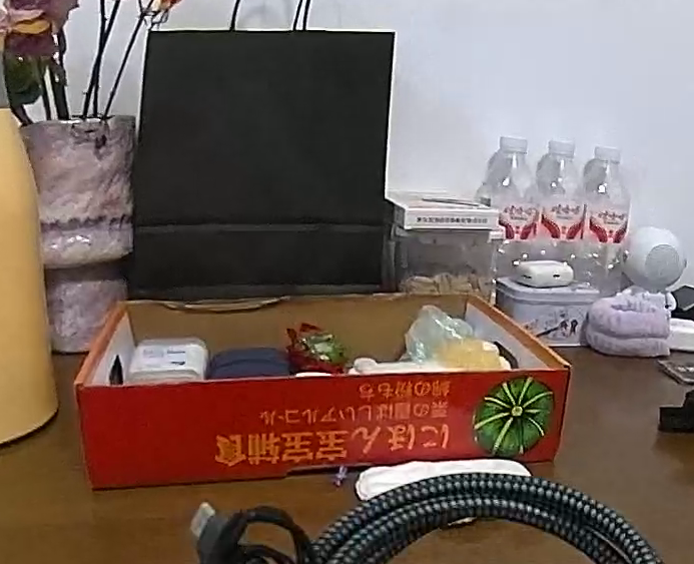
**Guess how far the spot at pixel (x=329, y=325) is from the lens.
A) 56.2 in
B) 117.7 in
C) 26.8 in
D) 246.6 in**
C)

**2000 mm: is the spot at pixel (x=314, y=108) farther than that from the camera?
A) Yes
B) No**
B)

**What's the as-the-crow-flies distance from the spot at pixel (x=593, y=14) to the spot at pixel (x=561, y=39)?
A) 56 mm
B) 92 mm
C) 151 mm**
A)

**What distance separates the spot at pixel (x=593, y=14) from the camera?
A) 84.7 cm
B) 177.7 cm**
A)

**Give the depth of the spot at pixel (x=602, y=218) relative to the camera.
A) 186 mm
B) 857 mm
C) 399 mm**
B)

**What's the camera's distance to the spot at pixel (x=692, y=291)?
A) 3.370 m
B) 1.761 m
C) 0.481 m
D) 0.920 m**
D)

